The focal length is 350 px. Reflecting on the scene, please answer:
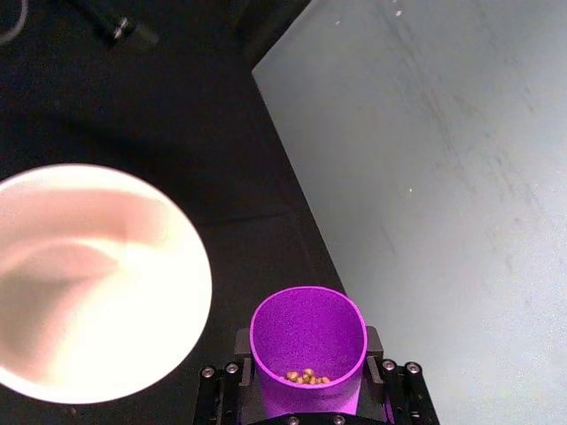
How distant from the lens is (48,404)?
0.218 meters

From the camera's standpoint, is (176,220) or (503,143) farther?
(503,143)

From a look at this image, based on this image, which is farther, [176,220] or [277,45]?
[277,45]

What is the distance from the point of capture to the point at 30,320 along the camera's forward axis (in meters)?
0.205

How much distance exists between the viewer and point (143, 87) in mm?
380

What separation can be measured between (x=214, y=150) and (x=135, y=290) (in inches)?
8.00

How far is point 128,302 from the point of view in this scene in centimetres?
24.8

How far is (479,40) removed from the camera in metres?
0.585

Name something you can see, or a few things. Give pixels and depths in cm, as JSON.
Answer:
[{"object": "purple cup", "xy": [306, 323], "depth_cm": 16.8}]

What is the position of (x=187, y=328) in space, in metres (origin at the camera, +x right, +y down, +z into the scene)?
(-0.059, 0.071, 0.214)

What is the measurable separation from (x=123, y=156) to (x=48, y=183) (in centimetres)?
14.3

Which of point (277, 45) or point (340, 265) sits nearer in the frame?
point (340, 265)

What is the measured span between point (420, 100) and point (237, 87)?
0.362 meters

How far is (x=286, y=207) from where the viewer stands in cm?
44.5

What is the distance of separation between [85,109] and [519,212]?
629mm

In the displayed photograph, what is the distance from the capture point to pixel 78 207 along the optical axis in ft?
0.738

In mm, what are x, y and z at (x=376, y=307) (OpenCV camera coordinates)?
(201, 203, 745)

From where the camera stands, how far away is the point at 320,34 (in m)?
0.784
